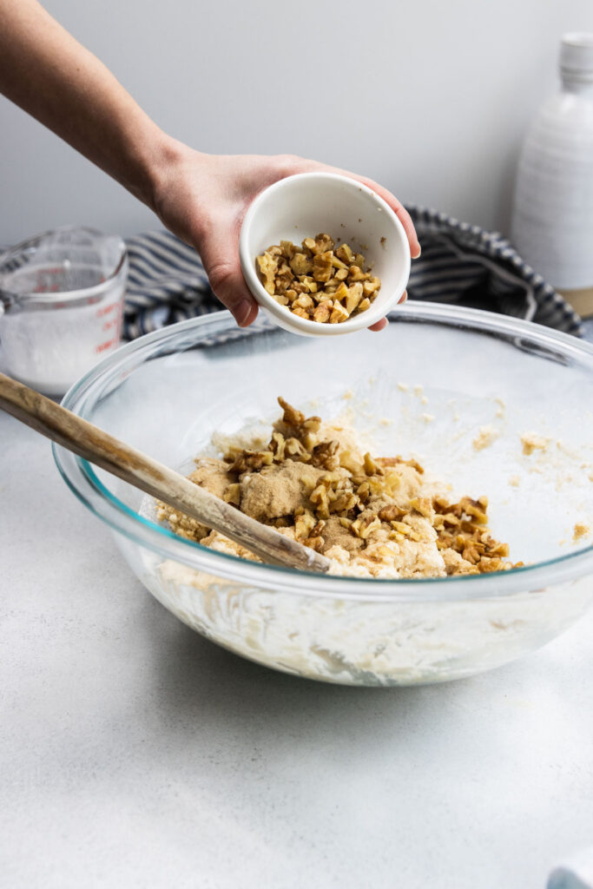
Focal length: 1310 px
measured depth of the small white ceramic bowl located at x=335, y=219 (inches) = 25
measured depth of the striped kitchen towel located at x=433, y=279 (inches) = 37
the small white ceramic bowl located at x=335, y=219 measured width (inches) = 3
